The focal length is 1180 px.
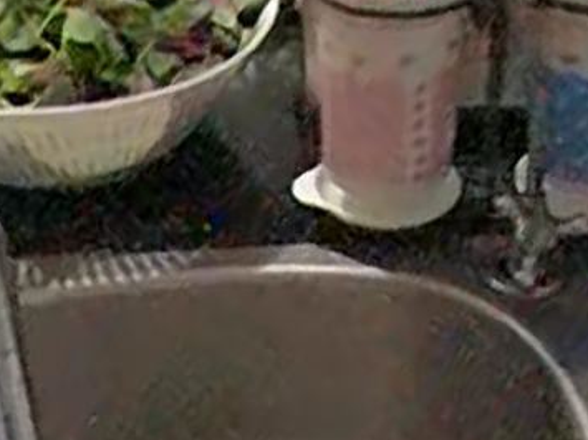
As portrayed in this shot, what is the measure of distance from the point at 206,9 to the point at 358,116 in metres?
0.172

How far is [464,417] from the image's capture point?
2.087 feet

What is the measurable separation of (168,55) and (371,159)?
0.535 ft

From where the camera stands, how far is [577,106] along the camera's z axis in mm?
586

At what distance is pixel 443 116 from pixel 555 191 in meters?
0.073

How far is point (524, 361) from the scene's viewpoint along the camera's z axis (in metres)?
0.594

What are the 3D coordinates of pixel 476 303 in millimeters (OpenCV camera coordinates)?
(94, 43, 605)

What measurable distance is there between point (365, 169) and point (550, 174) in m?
0.100

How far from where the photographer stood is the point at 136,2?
0.738 m

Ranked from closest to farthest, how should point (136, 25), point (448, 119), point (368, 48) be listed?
point (368, 48) < point (448, 119) < point (136, 25)

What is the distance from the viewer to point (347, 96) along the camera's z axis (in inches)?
23.68

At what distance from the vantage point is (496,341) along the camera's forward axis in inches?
23.74

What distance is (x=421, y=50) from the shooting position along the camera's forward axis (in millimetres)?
577

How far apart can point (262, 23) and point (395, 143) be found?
5.70 inches

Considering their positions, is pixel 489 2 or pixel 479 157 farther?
pixel 479 157

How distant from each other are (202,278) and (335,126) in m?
0.112

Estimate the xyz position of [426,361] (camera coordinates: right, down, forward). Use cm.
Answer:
(7.2, 7.7, 63.7)

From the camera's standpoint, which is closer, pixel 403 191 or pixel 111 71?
pixel 403 191

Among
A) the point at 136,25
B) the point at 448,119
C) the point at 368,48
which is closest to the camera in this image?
the point at 368,48

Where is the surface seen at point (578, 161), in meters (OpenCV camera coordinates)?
(0.149, -0.031, 0.616)

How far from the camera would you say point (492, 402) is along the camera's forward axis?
0.617m

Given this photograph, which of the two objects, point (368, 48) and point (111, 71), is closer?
point (368, 48)

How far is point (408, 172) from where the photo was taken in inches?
24.03
